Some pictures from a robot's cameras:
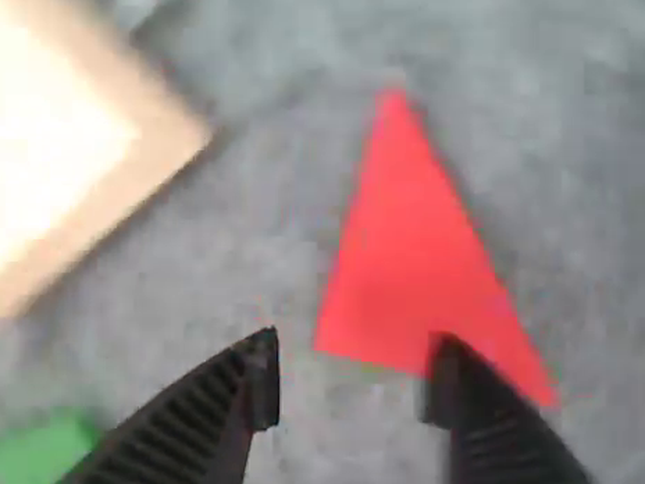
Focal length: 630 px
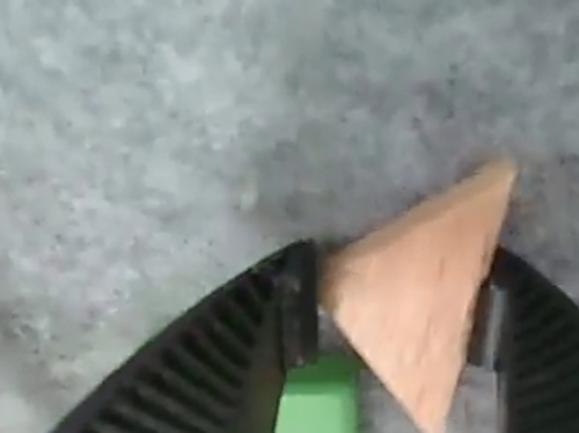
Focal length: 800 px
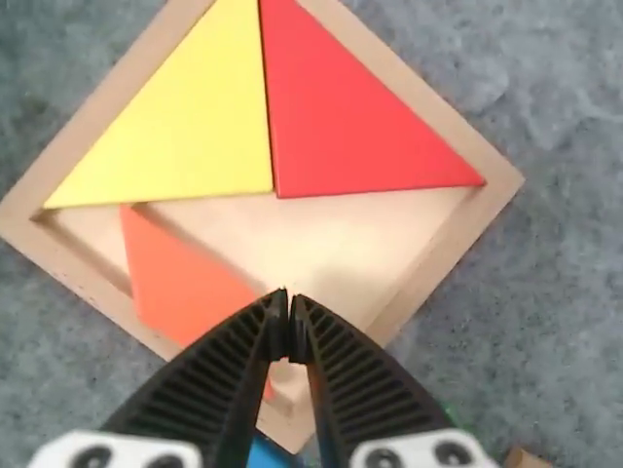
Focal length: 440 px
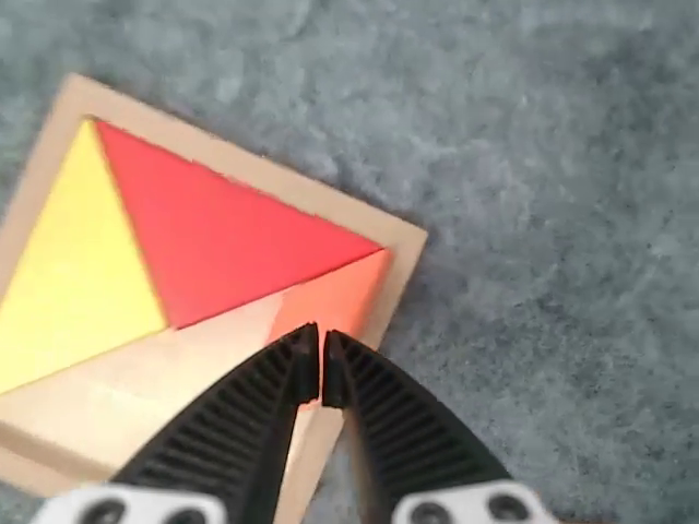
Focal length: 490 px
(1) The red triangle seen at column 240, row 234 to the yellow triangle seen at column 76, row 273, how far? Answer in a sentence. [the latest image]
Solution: They're about 5.3 centimeters apart.
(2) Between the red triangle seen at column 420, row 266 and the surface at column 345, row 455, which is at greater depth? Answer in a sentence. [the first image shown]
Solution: The surface at column 345, row 455 sits farther back.
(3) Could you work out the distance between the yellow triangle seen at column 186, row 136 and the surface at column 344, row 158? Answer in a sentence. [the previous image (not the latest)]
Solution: The distance is about 5.0 centimeters.
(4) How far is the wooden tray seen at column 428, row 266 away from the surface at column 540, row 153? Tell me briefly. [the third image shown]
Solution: About 5.9 centimeters.
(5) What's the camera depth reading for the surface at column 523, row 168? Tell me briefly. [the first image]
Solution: About 15.9 centimeters from the camera.
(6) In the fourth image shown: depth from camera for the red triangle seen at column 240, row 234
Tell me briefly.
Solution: Around 15.5 centimeters.
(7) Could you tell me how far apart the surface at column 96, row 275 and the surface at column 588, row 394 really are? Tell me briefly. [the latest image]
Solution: Looks like 16.5 centimeters.
